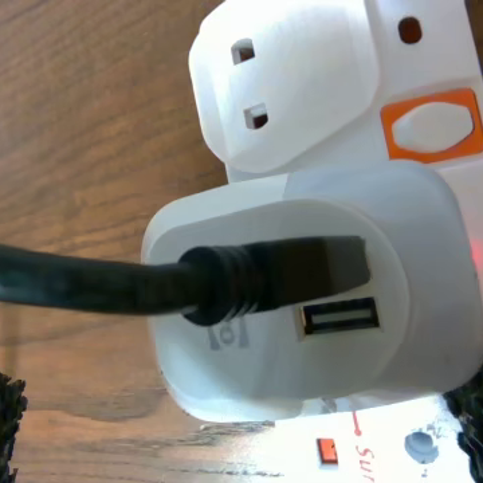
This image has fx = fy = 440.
Side of the white adapter @ column 376, row 346 with respect to the end effector: left or right?
Right

Camera distance of the white adapter @ column 376, row 346?
7.3 cm

For the white adapter @ column 376, row 346, give the up-or-down offset from the gripper's boresight in the wrist image.
Up: 2.4 cm

